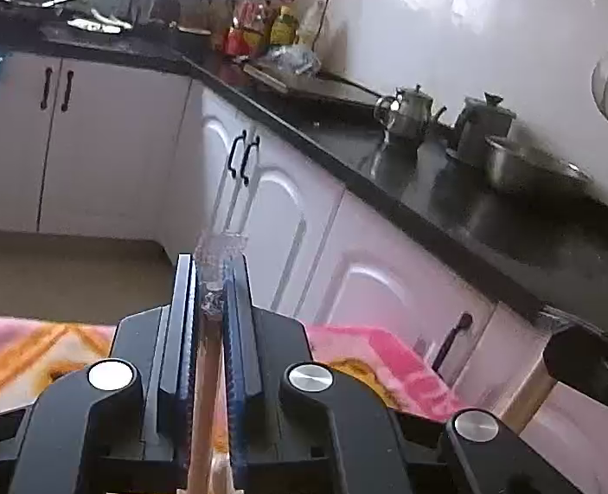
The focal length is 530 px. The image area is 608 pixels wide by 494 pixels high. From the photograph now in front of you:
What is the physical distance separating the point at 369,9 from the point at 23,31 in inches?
45.41

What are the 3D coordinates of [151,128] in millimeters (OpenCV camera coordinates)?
(-470, -364, 1576)

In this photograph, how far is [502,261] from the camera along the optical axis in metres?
0.707

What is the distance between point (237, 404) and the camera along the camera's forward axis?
0.262 ft

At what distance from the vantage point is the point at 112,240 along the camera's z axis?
1784 mm

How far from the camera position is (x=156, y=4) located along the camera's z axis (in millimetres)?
1779

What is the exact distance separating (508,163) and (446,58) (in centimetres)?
56.1

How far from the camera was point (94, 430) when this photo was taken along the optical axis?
0.071m

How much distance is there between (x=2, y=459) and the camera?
6.6 centimetres

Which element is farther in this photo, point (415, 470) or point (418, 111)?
point (418, 111)

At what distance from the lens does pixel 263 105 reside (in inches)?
46.21

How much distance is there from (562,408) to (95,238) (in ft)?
5.179

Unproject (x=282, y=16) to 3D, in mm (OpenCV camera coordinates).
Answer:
(-64, -851, 1858)

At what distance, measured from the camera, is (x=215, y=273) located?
118mm

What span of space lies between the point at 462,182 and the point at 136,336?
102.4 centimetres

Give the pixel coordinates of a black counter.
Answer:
[469,193]

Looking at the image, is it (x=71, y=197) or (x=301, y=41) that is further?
(x=301, y=41)

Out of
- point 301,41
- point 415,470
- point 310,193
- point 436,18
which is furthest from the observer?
point 301,41
